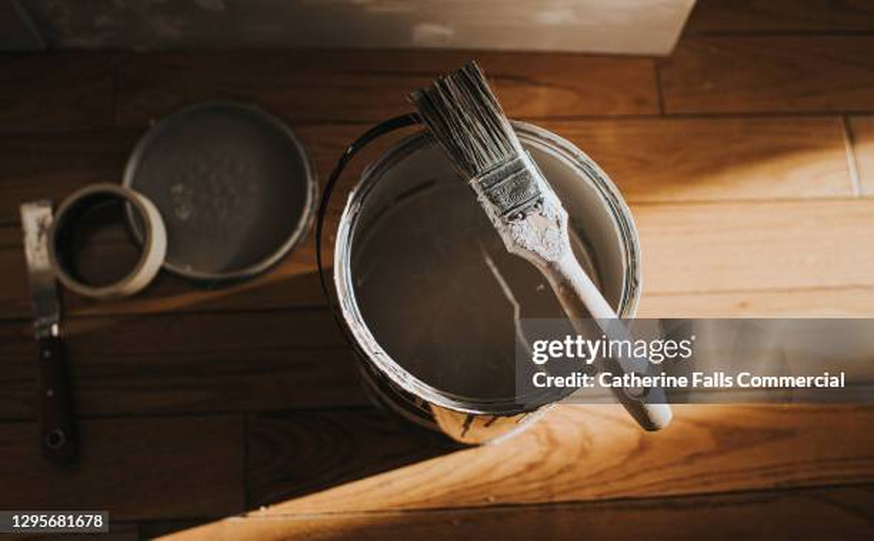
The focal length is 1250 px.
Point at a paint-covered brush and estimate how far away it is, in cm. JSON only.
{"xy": [524, 211], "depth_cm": 68.5}
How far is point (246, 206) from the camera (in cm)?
88.8
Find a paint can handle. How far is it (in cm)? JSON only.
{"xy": [333, 184], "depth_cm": 71.6}
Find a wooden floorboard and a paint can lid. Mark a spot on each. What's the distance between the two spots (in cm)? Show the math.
Wooden floorboard: at (377, 84), depth ≈ 91.1 cm
Paint can lid: at (224, 189), depth ≈ 89.2 cm
Gap across the image ≈ 13.3 cm
Depth gap = 91.1 - 89.2 = 1.9 cm
Straight-line distance = √(gap across the image² + depth gap²) = √(13.3² + 1.9²) = 13.4 cm
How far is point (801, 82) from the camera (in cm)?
92.4
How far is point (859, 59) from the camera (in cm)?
93.0
